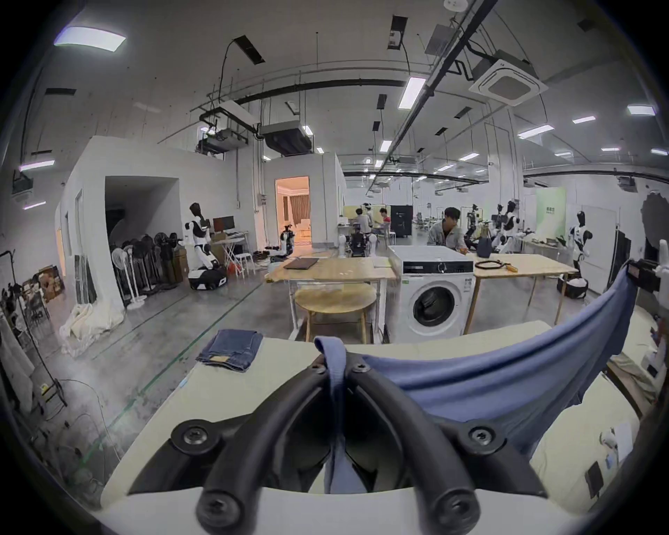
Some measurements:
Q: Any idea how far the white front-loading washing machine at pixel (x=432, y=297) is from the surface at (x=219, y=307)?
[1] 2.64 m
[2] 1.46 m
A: 1
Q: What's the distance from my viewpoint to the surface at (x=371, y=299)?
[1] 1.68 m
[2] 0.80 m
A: 1
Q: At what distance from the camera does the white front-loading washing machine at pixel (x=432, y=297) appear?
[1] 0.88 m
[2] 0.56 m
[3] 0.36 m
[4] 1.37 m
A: 4
